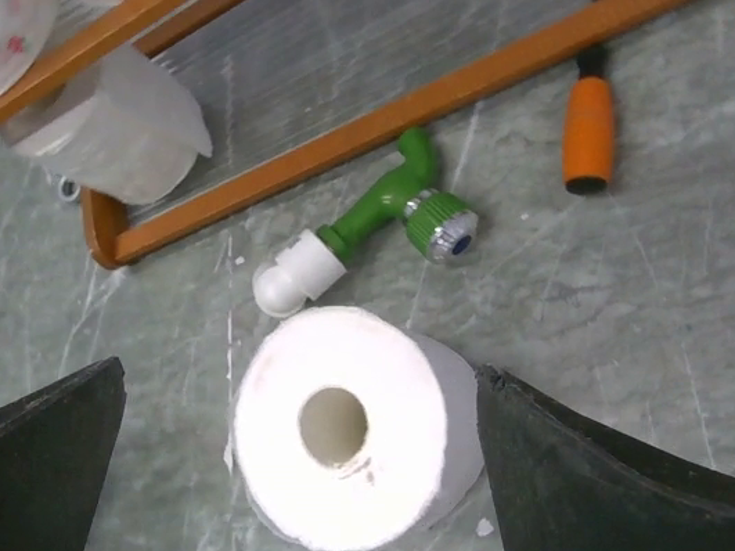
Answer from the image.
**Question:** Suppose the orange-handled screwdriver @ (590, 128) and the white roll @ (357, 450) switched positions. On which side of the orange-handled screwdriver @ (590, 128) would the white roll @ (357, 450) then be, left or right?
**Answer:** Right

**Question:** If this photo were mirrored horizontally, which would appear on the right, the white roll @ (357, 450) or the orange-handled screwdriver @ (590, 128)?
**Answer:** The white roll

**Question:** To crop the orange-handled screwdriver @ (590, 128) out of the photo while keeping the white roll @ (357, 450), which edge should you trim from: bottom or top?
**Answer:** Top

